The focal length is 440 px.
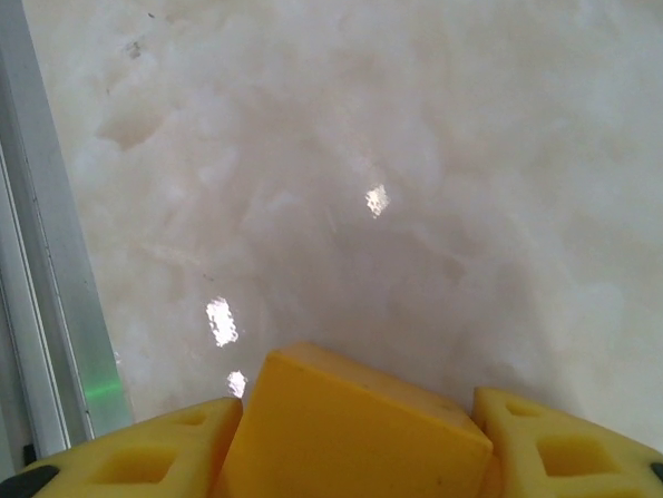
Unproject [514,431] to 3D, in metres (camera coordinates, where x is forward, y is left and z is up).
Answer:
(0.072, -0.031, -0.031)

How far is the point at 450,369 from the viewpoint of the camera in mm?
98

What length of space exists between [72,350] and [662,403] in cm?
14.8

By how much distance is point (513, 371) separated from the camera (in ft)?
0.313

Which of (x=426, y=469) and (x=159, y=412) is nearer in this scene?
(x=426, y=469)

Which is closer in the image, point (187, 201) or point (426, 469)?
point (426, 469)

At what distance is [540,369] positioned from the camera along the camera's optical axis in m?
0.095

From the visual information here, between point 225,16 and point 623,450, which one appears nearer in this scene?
point 623,450

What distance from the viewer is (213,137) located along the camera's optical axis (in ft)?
0.385

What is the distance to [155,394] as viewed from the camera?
10.9 centimetres

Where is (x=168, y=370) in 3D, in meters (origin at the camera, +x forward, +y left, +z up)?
(0.109, 0.041, -0.030)

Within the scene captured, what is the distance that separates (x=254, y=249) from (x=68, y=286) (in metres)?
0.061

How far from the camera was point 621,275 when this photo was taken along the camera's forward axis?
95 millimetres

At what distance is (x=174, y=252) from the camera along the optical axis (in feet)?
0.374

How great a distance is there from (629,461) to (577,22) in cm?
9.8

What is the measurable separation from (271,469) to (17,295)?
107 millimetres

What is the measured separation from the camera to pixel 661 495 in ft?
0.181

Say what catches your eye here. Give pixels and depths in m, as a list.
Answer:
- yellow lego (353, 427): 0.073 m
